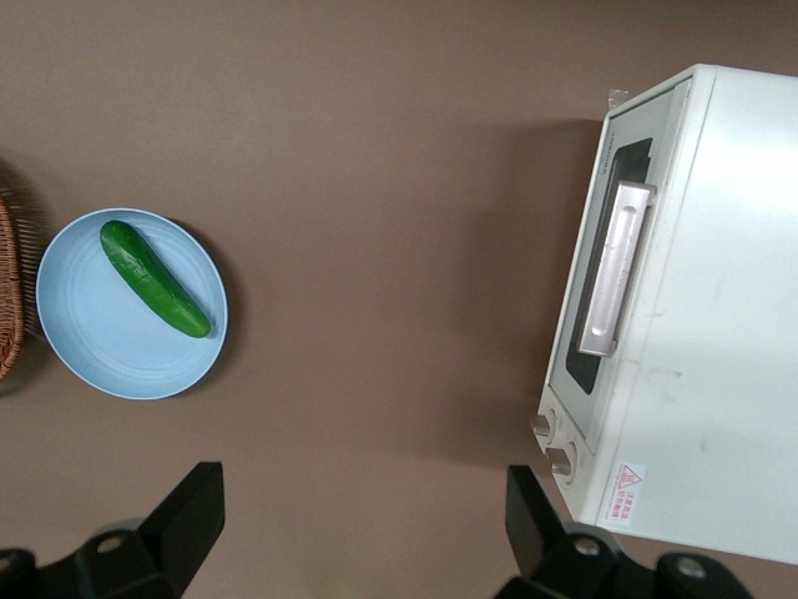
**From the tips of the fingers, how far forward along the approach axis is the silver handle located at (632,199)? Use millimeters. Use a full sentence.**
Projected onto the approach axis, the distance from the fingertips to the silver handle located at (632,199) comes to 217 millimeters.

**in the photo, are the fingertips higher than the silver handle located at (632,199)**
No.

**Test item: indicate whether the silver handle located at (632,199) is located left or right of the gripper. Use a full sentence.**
The side of the gripper that the silver handle located at (632,199) is on is the right.

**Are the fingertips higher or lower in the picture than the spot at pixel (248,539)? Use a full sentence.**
In the picture, the fingertips appear higher than the spot at pixel (248,539).

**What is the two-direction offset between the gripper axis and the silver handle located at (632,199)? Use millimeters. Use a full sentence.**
Move the gripper 179 millimeters to the right and 102 millimeters up.

